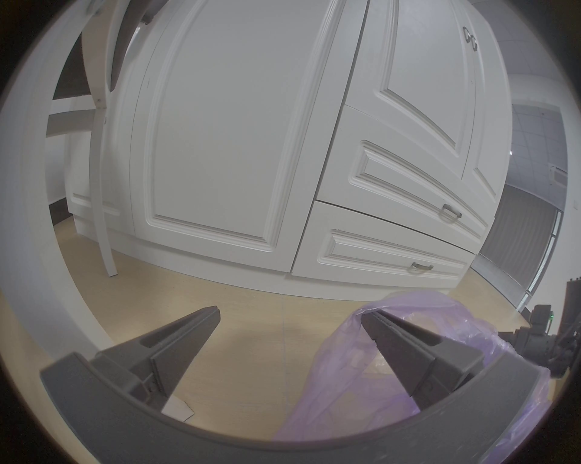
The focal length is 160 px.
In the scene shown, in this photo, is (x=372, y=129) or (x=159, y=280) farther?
(x=159, y=280)

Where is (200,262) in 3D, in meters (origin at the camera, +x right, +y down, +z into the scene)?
(-0.216, 0.072, 0.343)

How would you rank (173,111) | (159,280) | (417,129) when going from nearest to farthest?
(173,111)
(417,129)
(159,280)

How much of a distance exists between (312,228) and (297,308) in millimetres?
209

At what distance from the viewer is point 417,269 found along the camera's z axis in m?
0.397

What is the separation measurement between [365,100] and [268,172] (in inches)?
8.80

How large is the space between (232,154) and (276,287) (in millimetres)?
317

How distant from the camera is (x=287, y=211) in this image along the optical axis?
296 mm

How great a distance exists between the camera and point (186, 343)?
56 millimetres

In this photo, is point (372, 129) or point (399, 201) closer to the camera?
point (372, 129)

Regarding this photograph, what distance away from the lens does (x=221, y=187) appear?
0.268 metres

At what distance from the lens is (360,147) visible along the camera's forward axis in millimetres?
250

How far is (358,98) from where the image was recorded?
21.2 cm

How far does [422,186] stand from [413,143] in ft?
0.333

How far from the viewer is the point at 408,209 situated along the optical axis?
1.008 feet

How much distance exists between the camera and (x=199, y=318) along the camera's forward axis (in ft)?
0.235

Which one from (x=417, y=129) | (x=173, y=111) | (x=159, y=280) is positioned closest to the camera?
(x=173, y=111)

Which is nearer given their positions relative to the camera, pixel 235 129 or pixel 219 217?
pixel 235 129

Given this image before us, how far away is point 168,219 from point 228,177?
169 millimetres

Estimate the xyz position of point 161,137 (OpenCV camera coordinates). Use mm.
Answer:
(-244, -181, 215)

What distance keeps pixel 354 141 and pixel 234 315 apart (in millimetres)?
423

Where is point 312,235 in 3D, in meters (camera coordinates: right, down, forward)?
(0.045, 0.006, 0.321)

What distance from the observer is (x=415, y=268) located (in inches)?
15.51
